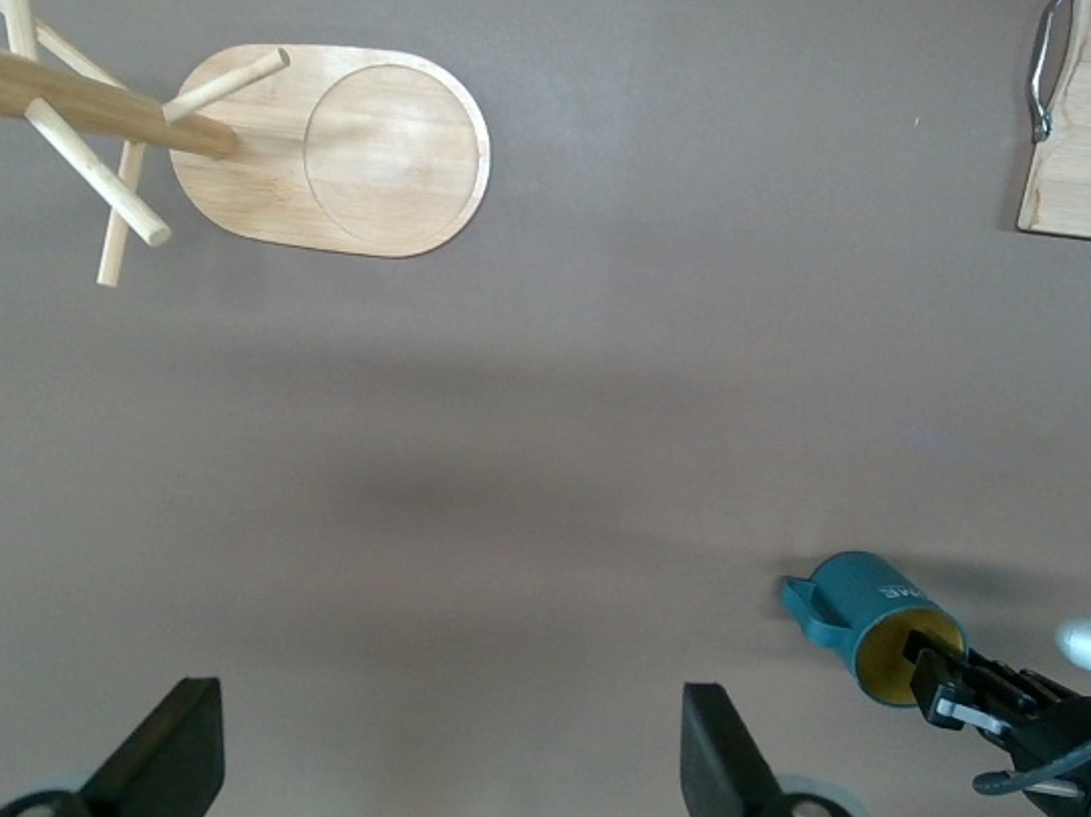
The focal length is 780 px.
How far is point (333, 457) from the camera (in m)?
0.594
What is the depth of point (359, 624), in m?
0.628
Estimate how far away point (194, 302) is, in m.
0.563
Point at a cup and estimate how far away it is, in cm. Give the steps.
Pixel: (872, 622)
Edges: (839, 657), (911, 582)
Span in the image = √((911 − 839)² + (657 − 582)²) = 104 px
Actual span ≈ 7.6 cm
Depth = focal length × actual span / span in the image = 780 × 7.6 / 104 = 57.0 cm
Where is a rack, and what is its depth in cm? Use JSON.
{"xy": [341, 149], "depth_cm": 53.3}
